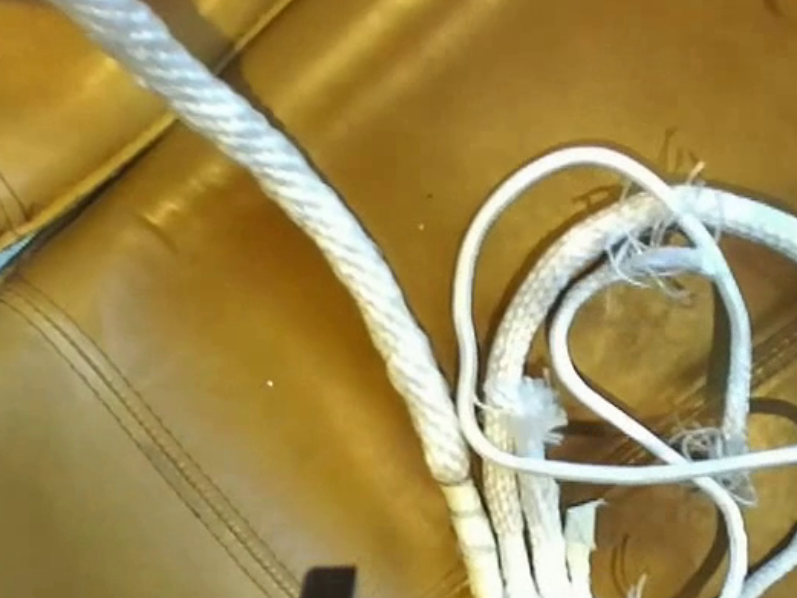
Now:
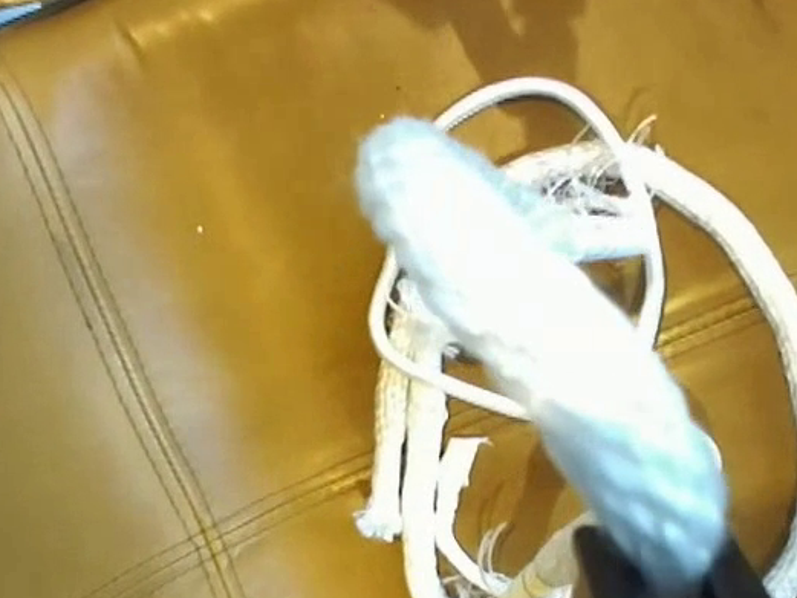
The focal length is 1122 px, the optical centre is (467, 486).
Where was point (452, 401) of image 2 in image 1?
[565, 483]
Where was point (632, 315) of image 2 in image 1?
[716, 350]
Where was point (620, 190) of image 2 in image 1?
[681, 238]
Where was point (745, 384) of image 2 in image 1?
out of view
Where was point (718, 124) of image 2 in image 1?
[758, 140]
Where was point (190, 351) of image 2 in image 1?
[293, 503]
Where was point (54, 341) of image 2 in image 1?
[172, 548]
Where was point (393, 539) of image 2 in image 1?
out of view
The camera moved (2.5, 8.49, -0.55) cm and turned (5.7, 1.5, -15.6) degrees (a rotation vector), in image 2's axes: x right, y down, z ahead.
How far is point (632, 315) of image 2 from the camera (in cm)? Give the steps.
Match in image 1: (716, 350)
Lens distortion: small
Corrected for the turn = (716, 350) rotated by (-5.7, -1.5, 15.6) degrees = (697, 529)
Shift in y = 529 - 315 = 214 px
Pixels from centre = 529 - 486 = 43 px
Depth = (focal length * move down - pixels from centre * move ahead) / shift = (1122 * 8.49 - 43 * (-0.55)) / 214 = (9525.78 - (-23.65)) / 214 = 9549.43 / 214 = 44.6 cm
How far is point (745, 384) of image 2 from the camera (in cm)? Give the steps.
Match in image 1: out of view, so can't triangulate
Depth ≈ 45.1 cm
